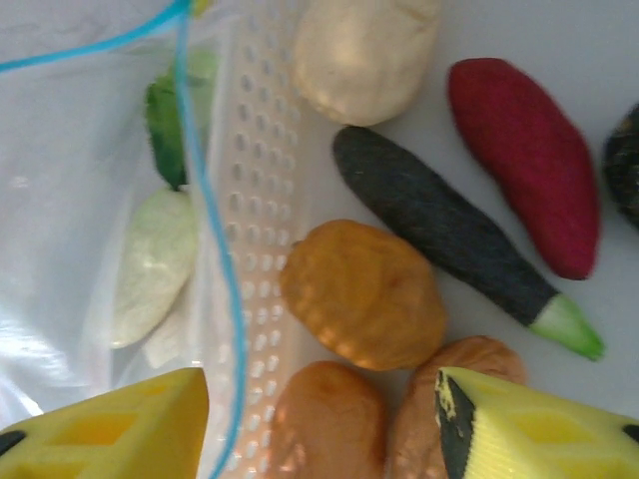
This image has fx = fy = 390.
Q: In the picture, is moving to the eggplant from the centre a move towards or away from the left edge?
A: Away from
Q: If a hook dragged the eggplant horizontally until it reached the nearer side edge of the picture, would it move right or left?
A: Right
